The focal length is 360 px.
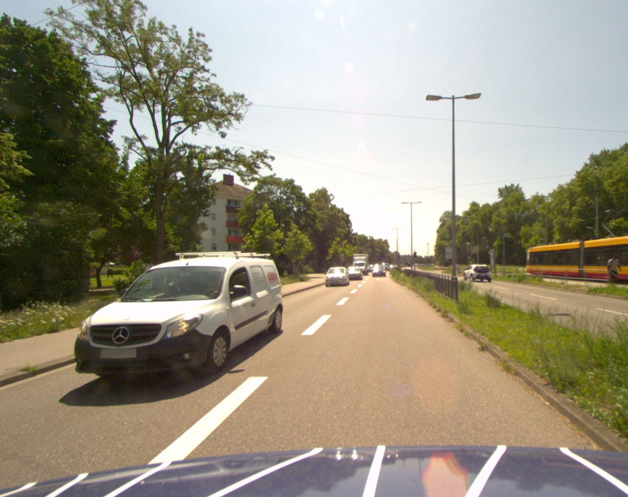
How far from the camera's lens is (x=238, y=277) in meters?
7.02

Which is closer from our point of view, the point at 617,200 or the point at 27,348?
the point at 27,348

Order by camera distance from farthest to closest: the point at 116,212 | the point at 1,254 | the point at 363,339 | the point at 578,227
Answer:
the point at 578,227
the point at 116,212
the point at 1,254
the point at 363,339

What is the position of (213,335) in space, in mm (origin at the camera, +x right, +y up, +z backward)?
(-1368, -1271, -5442)

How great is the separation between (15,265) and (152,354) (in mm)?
11892

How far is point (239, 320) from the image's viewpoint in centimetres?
637

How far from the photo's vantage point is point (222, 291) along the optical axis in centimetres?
611

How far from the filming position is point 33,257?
14.5m

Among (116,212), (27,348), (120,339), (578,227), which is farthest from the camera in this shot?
(578,227)

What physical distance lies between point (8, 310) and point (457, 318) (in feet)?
48.5

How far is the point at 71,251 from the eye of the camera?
16.1m

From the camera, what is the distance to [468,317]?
8890 millimetres

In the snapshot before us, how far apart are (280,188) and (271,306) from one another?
42567 mm

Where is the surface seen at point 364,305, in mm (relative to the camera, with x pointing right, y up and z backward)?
(2197, -2332, -14353)

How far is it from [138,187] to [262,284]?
2152 cm

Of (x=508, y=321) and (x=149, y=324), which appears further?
(x=508, y=321)

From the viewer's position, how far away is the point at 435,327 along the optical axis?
8652mm

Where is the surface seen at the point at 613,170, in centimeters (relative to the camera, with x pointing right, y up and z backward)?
(5825, 1534, -6026)

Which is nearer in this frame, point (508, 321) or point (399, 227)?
point (508, 321)

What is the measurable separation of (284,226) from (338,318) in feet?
133

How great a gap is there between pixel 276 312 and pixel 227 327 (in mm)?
2769

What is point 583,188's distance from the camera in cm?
6528

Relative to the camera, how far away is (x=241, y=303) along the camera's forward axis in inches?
237
